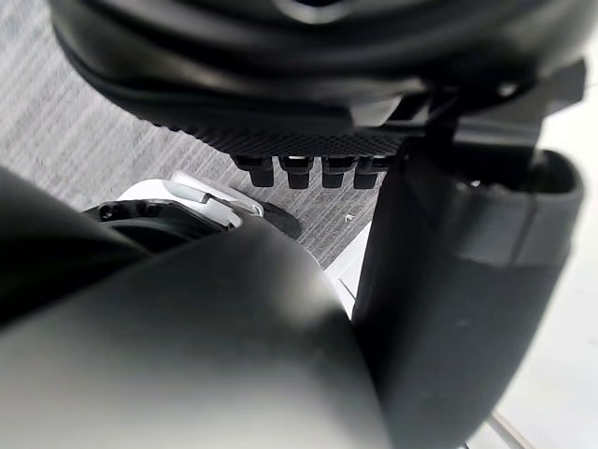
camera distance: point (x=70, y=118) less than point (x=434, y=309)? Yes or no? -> no
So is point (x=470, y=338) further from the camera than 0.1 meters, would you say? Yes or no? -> no
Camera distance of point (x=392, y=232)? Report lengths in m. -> 0.055 meters
